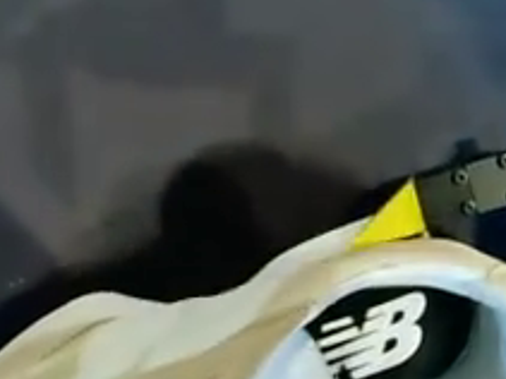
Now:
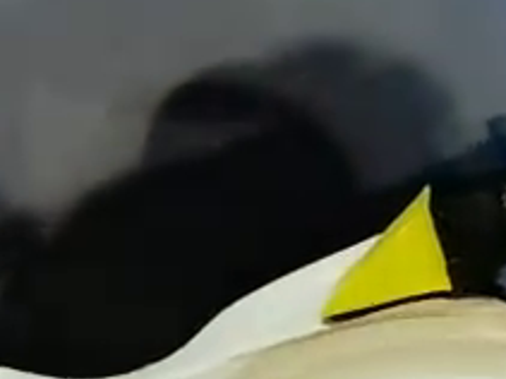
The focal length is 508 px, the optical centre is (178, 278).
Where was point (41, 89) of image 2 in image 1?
[148, 97]
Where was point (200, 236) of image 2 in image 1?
[254, 208]
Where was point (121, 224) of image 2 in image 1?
[200, 196]
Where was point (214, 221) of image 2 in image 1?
[265, 199]
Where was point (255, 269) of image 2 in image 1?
[291, 234]
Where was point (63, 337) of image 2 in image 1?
[151, 275]
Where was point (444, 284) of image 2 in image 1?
[418, 228]
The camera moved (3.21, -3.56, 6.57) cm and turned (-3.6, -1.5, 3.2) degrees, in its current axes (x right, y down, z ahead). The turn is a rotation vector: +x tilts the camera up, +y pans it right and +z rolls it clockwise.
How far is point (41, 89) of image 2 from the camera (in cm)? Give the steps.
In image 1: (148, 97)
Lens distortion: too large to triangulate
Depth by eye ~ 15.6 cm
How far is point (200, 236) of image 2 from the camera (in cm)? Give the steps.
In image 1: (254, 208)
Lens distortion: small
With the camera's turn undone = (254, 208) rotated by (3.6, 1.5, -3.2) degrees = (264, 170)
Disparity in y = 170 - 236 = -66 px
Pixels from centre = 170 - 278 = -108 px
Depth = (focal length * move down - pixels from centre * move ahead) / disparity = (508 * (-3.56) - (-108) * 6.57) / (-66) = (-1808.48 - (-709.56)) / (-66) = -1098.92 / (-66) = 16.7 cm
